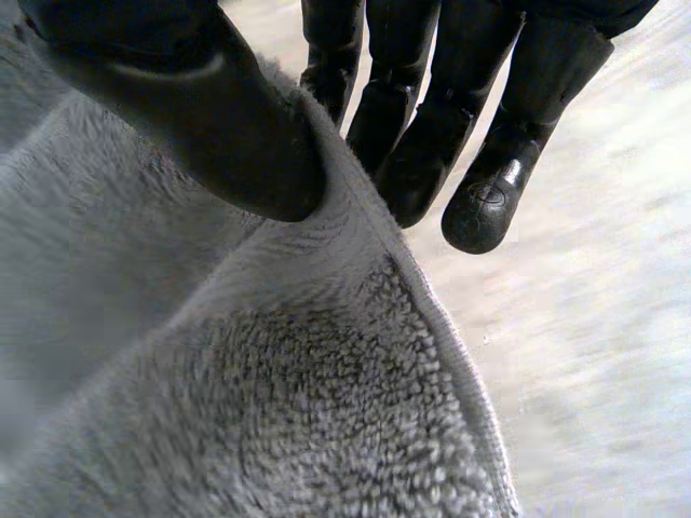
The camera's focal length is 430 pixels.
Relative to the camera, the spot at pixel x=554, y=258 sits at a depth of 0.488 metres.
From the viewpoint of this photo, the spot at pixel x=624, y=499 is 0.417 metres away.
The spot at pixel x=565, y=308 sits 0.473 metres from the camera.
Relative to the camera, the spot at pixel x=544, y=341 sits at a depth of 0.472 metres.
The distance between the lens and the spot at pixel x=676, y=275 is 0.450 metres.
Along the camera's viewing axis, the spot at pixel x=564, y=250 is 0.487 metres out.
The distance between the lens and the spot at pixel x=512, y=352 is 0.485 metres.
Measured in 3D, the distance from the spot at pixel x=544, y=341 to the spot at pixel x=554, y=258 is 0.096 metres.
